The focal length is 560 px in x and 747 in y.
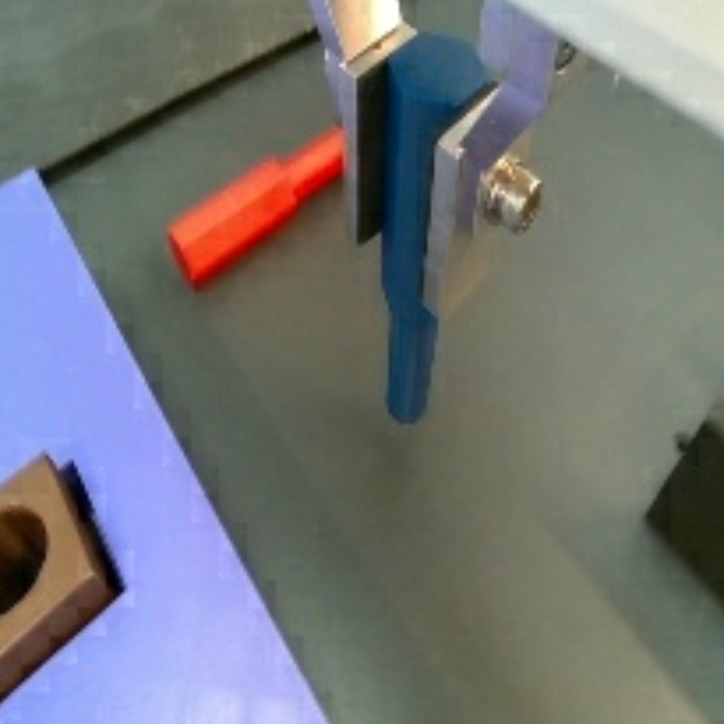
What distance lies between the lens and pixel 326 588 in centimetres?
18.2

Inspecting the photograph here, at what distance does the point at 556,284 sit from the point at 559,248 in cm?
1.8

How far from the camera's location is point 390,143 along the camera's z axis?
135 mm

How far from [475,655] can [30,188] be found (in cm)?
19.2

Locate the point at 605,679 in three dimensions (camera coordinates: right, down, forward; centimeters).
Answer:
(7.4, 7.3, 16.6)

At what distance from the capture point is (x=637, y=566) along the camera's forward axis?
182mm

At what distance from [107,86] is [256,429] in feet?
0.572

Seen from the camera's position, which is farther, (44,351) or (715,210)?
(715,210)

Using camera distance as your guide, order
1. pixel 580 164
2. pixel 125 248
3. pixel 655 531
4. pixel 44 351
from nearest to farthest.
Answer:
pixel 44 351
pixel 655 531
pixel 125 248
pixel 580 164

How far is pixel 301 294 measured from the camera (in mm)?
244

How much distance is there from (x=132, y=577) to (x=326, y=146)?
18.3cm

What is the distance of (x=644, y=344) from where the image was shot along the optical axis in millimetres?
226

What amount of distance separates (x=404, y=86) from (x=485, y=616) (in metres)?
0.123

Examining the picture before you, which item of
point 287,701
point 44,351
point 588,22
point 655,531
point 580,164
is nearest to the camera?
point 588,22

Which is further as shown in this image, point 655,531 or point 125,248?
point 125,248

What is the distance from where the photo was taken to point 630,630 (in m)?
0.172

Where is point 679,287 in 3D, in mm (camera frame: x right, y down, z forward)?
(142, -25, 240)

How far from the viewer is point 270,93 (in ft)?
1.041

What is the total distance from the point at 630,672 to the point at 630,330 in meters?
0.108

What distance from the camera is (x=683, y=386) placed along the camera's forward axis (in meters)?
0.216

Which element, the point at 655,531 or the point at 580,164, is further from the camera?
the point at 580,164

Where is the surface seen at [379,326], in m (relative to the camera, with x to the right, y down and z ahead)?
(0.008, -0.011, 0.234)

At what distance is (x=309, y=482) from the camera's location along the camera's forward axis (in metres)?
0.200
